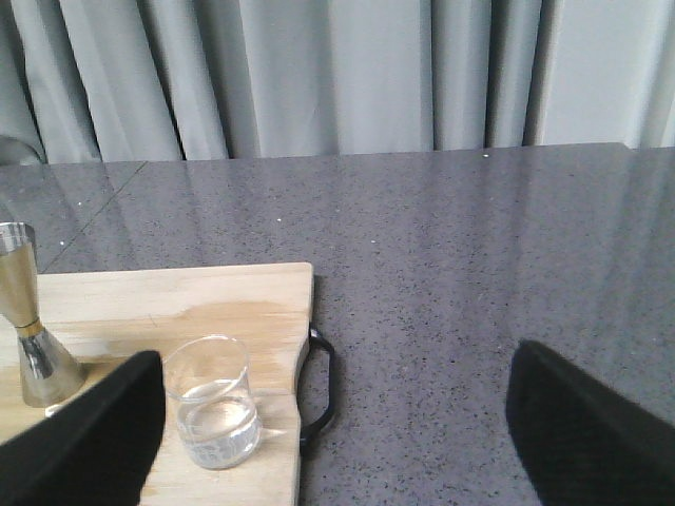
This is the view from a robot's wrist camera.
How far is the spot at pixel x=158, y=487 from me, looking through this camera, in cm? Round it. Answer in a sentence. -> The estimated depth of the spot at pixel x=158, y=487 from the camera is 29 centimeters.
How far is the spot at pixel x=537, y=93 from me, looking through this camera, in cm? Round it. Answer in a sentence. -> The estimated depth of the spot at pixel x=537, y=93 from the camera is 70 centimeters.
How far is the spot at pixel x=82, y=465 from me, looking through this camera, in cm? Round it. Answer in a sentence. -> The estimated depth of the spot at pixel x=82, y=465 from the camera is 8 centimeters.
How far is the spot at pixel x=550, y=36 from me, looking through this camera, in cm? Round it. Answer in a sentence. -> The estimated depth of the spot at pixel x=550, y=36 from the camera is 66 centimeters.
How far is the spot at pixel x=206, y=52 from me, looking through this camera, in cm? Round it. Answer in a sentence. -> The estimated depth of the spot at pixel x=206, y=52 from the camera is 69 centimeters.
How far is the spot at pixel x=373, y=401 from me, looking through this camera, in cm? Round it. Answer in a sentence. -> The estimated depth of the spot at pixel x=373, y=401 from the camera is 35 centimeters.
